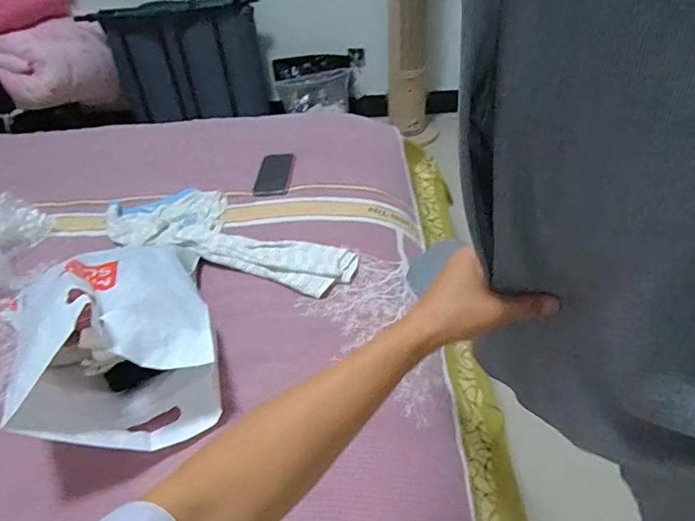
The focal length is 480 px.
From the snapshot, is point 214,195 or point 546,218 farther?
point 214,195

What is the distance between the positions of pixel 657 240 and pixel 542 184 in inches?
2.82

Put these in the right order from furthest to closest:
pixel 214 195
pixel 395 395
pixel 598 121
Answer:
pixel 214 195
pixel 395 395
pixel 598 121

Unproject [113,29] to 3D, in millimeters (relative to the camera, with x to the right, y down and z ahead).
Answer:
(-971, -960, 2006)

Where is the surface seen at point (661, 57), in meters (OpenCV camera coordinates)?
(0.141, -0.091, 0.215)

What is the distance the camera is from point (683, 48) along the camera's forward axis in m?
0.208

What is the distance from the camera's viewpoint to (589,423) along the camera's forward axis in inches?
16.00

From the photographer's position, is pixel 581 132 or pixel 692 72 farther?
pixel 581 132

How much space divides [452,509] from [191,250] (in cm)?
61.0

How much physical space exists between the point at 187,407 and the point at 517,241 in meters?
0.519

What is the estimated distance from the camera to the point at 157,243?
91.1cm

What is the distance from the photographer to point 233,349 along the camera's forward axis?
2.419ft

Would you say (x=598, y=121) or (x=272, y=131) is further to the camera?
(x=272, y=131)

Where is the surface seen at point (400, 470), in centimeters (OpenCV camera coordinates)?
(6.7, 26.5, 60.8)

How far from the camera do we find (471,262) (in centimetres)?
39.6

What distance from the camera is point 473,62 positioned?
0.278 metres

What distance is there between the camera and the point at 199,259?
897 mm

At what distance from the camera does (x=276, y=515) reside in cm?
33.6

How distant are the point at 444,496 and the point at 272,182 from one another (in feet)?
2.502

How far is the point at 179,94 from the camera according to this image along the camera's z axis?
88.79 inches

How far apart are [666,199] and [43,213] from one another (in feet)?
3.653

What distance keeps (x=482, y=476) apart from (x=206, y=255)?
609mm

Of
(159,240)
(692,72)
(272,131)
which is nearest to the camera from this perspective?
(692,72)
